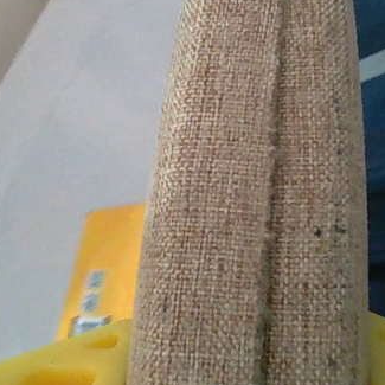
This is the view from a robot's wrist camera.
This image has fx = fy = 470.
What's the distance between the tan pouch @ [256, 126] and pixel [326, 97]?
1.1 centimeters
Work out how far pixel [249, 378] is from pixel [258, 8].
5.0 centimeters
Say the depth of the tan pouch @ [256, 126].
6.3 centimeters
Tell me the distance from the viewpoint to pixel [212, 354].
5.9 centimeters
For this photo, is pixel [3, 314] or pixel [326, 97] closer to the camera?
pixel [326, 97]
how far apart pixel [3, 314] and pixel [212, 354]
43.8 centimeters
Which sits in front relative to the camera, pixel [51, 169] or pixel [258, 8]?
pixel [258, 8]
